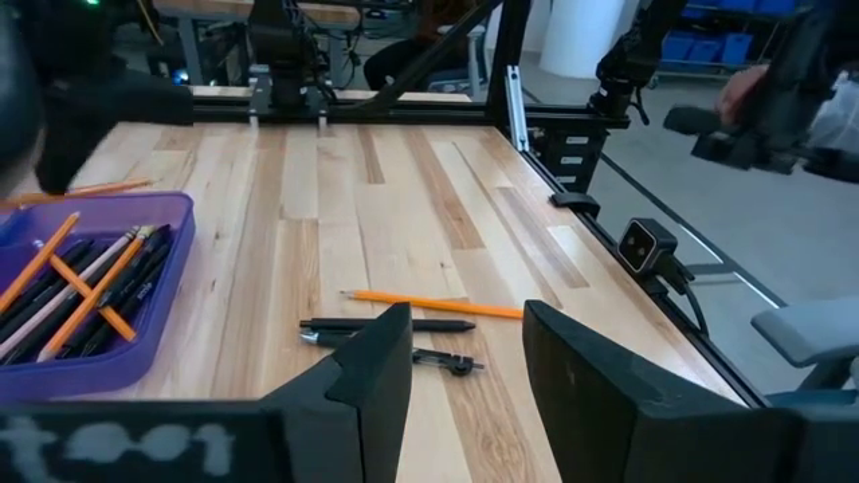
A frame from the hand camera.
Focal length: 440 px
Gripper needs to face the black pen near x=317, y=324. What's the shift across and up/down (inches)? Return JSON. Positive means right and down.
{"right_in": -4.1, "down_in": 4.9}

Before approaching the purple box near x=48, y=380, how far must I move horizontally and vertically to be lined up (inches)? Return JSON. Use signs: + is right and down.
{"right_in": -9.9, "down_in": 4.5}

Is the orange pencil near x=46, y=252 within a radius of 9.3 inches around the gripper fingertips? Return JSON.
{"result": false}

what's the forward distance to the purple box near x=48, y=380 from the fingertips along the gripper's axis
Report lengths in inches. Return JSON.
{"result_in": 5.0}

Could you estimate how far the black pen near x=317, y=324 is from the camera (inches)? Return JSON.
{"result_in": 13.9}

